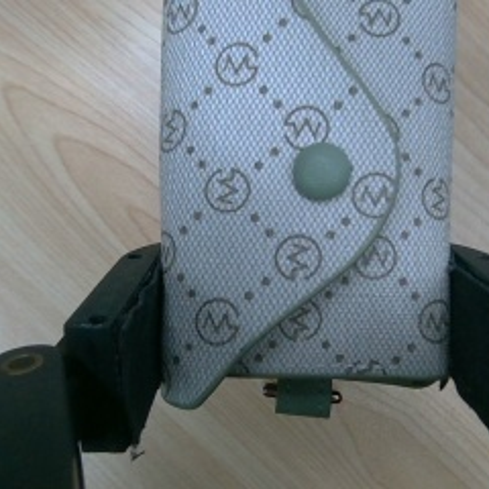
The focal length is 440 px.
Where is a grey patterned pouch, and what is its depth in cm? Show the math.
Pixel: (304, 192)
Edge pixels: (164, 203), (447, 203)
Apparent size = 447 - 164 = 283 px
True size ≈ 5.0 cm
Depth = focal length * true size / apparent size = 440 * 5.0 / 283 = 7.8 cm
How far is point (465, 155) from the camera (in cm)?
17.5
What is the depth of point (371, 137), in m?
0.074
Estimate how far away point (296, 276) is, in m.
0.073
